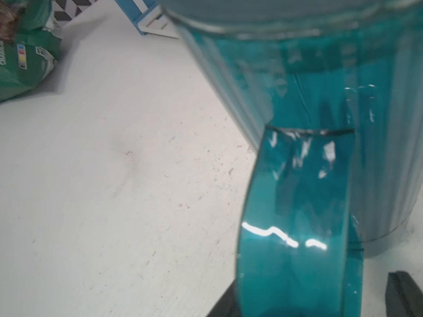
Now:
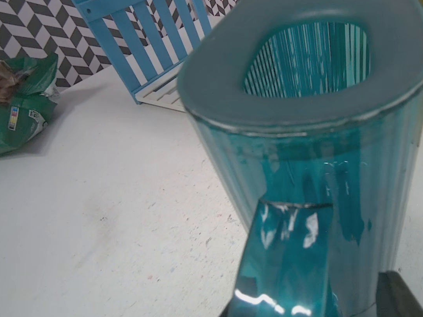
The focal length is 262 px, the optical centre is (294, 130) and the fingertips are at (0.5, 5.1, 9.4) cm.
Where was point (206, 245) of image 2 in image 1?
[229, 174]
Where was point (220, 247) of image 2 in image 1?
[243, 176]
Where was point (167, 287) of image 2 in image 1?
[197, 213]
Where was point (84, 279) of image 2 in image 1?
[121, 207]
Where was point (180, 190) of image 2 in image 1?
[197, 123]
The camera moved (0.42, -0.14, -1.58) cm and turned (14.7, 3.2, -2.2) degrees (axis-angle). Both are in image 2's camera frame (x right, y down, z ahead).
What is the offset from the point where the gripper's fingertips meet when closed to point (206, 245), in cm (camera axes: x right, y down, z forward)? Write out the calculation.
Match in image 1: (229, 174)
Lens distortion: small
With the camera's turn undone = (229, 174) rotated by (-14.7, -3.2, 2.2) degrees = (204, 246)
Shift in x = 204 - 206 = -2 px, too small to triangulate
Depth by eye ≈ 23.1 cm
Right of the camera ≈ -7.8 cm
Down from the camera ≈ 9.4 cm
Offset = (right, down, depth) - fingertips = (-7.8, 9.4, 23.1) - (0.5, 5.1, 9.4) = (-8.3, 4.3, 13.7) cm
Between the fingers? no
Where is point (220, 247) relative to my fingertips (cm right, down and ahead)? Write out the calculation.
Match in image 1: (243, 176)
Lens distortion: small
With the camera's turn undone = (243, 176) rotated by (-14.7, -3.2, 2.2) degrees = (219, 249)
Shift in y = 249 - 247 = 2 px, too small to triangulate
Depth by eye ≈ 22.9 cm
Right of the camera ≈ -6.5 cm
Down from the camera ≈ 9.5 cm
Offset = (right, down, depth) - fingertips = (-6.5, 9.5, 22.9) - (0.5, 5.1, 9.4) = (-7.0, 4.4, 13.5) cm
Between the fingers? no
